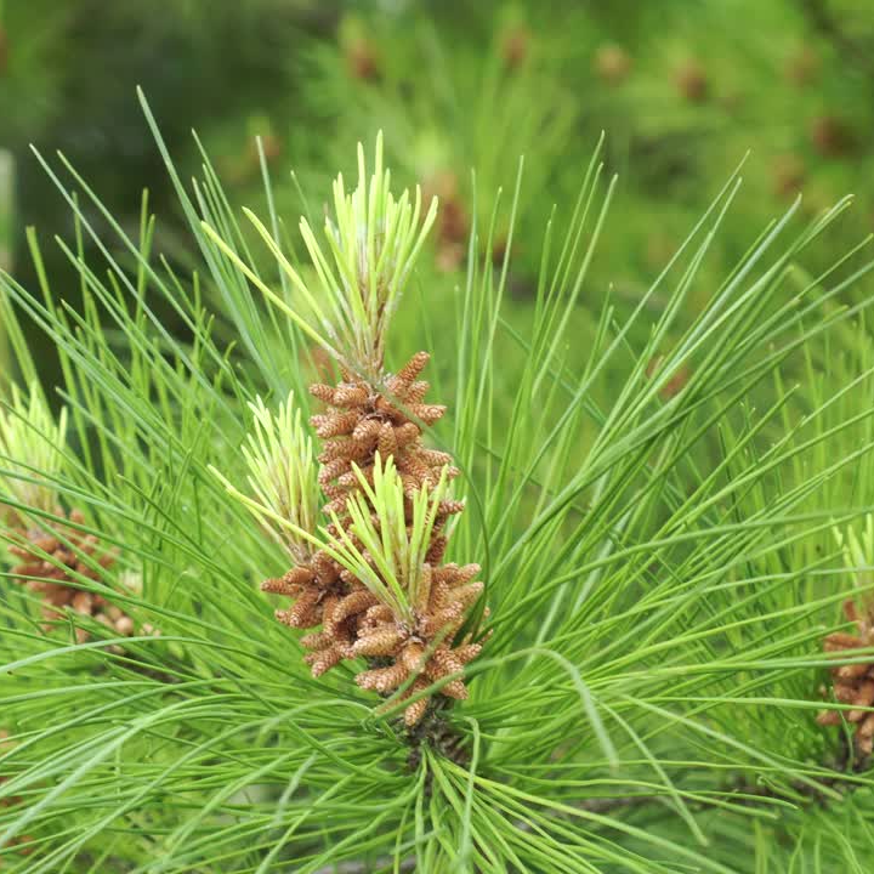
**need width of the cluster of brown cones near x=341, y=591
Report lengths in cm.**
Roughly 4.5 cm

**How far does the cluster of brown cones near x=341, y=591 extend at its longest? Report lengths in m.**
Roughly 0.073 m

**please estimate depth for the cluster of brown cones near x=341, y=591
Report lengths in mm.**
Roughly 358 mm

